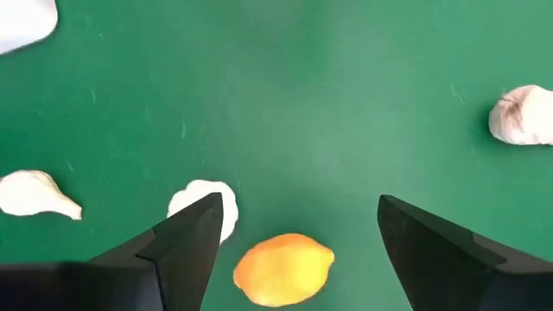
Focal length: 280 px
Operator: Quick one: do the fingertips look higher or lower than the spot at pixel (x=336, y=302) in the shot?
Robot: higher
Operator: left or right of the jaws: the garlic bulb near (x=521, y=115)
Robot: right
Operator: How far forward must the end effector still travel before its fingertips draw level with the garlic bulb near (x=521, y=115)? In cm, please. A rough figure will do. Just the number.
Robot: 11
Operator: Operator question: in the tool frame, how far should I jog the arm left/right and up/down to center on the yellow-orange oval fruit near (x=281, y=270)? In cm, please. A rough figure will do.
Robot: left: 1, then down: 9
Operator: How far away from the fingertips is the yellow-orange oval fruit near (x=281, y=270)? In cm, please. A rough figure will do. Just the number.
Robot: 11
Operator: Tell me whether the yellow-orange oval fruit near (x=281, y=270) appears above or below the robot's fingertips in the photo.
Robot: below
